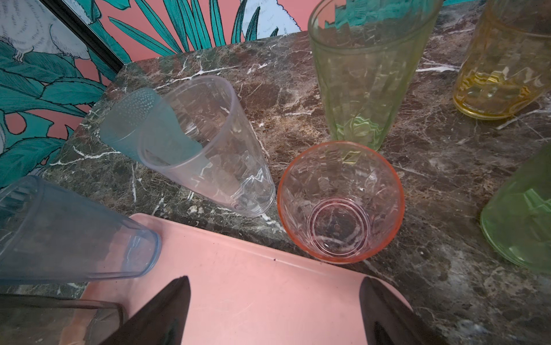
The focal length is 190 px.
> If the short pink tumbler at (x=341, y=205) and the tall bluish translucent tumbler at (x=66, y=240) traded places, would the tall bluish translucent tumbler at (x=66, y=240) end up to the right or left of the short pink tumbler at (x=341, y=205)?
right
> Is the tall bluish translucent tumbler at (x=66, y=240) neither right of the centre nor in the exact middle of the photo?
yes
